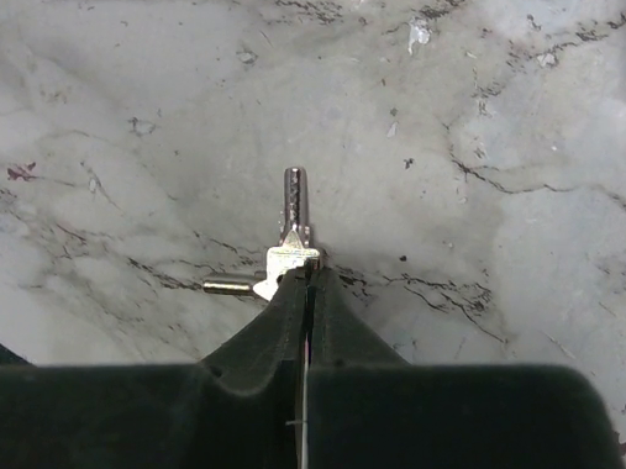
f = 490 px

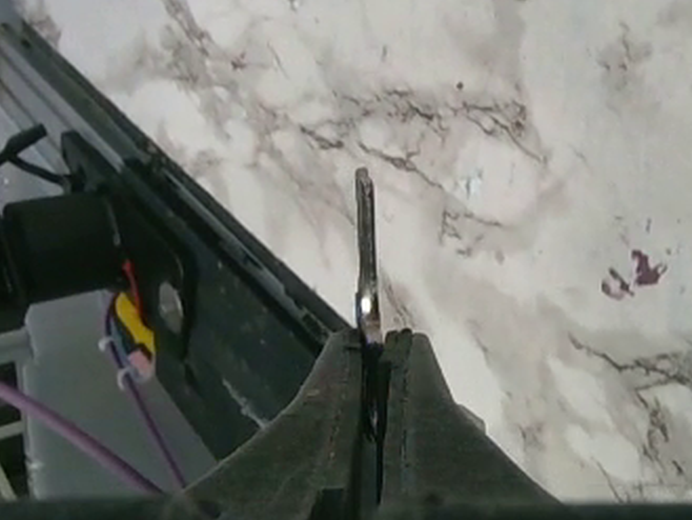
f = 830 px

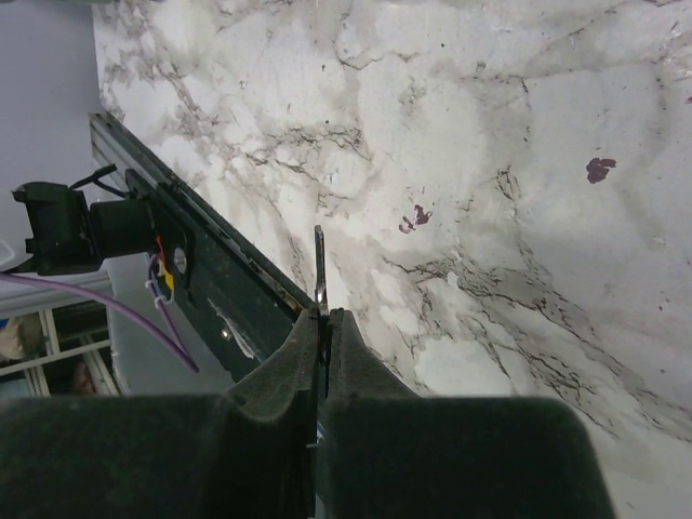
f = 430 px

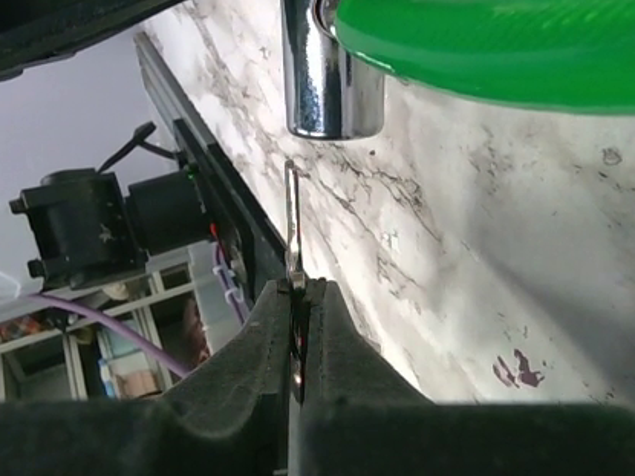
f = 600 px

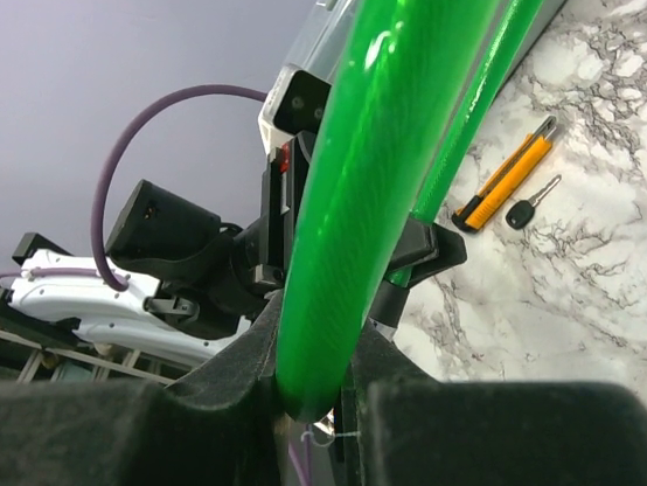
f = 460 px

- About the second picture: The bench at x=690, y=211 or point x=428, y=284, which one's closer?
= bench at x=690, y=211
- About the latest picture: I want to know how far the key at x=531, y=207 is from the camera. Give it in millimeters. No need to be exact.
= 420
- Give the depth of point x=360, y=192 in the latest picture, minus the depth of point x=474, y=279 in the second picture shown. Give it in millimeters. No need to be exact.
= -202
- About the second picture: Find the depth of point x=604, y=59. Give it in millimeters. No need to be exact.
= 204
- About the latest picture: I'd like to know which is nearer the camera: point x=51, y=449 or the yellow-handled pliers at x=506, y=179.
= point x=51, y=449
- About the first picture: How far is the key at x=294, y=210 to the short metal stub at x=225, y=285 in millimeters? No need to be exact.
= 38
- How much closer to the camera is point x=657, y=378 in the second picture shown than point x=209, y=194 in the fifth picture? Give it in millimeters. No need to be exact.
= 536
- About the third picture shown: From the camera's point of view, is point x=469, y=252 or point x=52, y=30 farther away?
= point x=52, y=30
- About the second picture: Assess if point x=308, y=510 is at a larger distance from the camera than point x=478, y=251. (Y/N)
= N
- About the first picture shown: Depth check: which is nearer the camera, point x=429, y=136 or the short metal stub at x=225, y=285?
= point x=429, y=136
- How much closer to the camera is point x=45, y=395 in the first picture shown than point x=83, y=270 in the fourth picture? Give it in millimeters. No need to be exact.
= 410
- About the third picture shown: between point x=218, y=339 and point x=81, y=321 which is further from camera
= point x=81, y=321
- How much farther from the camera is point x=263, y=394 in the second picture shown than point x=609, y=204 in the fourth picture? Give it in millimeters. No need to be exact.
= 310
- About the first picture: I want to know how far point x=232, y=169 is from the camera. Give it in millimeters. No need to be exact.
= 159
